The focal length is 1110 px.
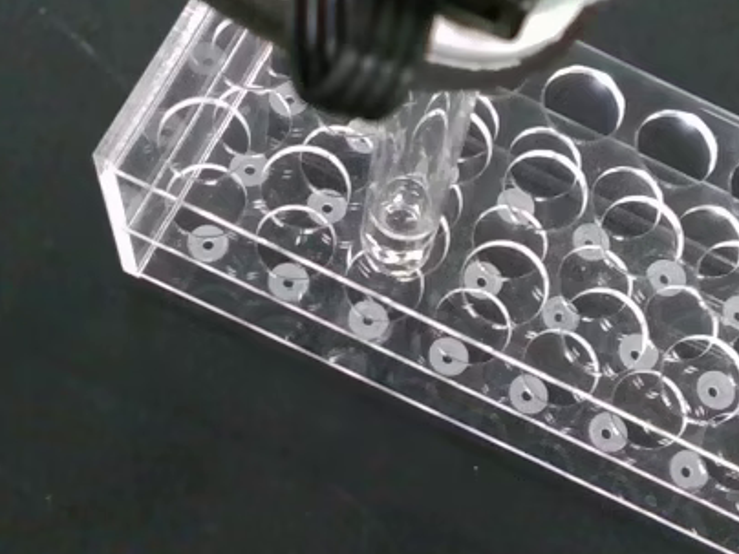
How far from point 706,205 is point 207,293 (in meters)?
0.14

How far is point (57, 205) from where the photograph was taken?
0.30 meters

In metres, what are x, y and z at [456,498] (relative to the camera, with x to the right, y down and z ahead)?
(0.023, 0.058, 0.291)

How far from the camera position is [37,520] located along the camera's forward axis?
27.8 cm

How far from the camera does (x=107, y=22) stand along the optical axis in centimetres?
32.0

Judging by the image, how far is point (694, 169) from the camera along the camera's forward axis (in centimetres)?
32.5

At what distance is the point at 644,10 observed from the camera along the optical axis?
0.34 metres

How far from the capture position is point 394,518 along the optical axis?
28.8 cm

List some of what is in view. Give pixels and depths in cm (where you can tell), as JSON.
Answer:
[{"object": "rack", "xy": [606, 361], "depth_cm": 30.1}, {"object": "test tube", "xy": [414, 185]}]

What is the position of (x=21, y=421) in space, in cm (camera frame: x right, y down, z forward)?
(-8.6, 3.6, 28.5)

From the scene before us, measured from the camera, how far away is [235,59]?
0.935ft

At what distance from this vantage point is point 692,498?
29.6 cm

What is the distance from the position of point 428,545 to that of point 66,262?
12.0 centimetres

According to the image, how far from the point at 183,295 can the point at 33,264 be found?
0.04 m

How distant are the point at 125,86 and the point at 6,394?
3.55 inches
